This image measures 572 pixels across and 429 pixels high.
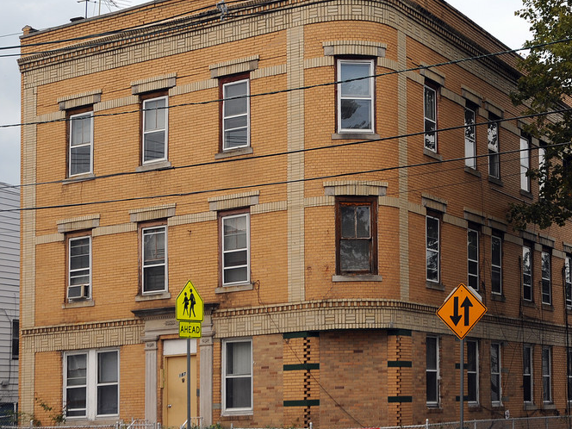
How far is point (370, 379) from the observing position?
2181 cm

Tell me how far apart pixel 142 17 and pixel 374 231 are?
8.48m

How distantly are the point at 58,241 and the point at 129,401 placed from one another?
4.86 m

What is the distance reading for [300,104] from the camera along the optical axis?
75.1ft

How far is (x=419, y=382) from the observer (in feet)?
74.7

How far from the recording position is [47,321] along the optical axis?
2641cm

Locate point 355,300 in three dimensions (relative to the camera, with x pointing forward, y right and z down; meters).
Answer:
(21.91, 1.53, 1.90)

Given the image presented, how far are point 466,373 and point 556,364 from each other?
676cm

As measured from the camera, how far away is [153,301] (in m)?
24.5

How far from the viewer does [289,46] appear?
76.0ft

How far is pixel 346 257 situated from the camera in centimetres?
2241

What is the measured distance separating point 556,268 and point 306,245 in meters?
13.1

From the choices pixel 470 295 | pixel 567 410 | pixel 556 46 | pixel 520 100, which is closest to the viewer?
pixel 470 295

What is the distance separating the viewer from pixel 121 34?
25807mm

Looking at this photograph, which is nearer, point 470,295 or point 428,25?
point 470,295

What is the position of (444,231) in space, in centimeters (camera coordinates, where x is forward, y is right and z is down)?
(2506, 402, 42)

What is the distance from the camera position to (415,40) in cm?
2407

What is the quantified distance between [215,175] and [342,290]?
4413 millimetres

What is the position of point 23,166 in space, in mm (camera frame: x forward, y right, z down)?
(27292, -7173, -1307)

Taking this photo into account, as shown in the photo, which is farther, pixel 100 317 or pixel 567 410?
pixel 567 410

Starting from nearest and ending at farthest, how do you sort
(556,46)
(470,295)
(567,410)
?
(470,295) → (556,46) → (567,410)

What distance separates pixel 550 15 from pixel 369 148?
18.2 feet

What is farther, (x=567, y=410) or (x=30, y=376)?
(x=567, y=410)
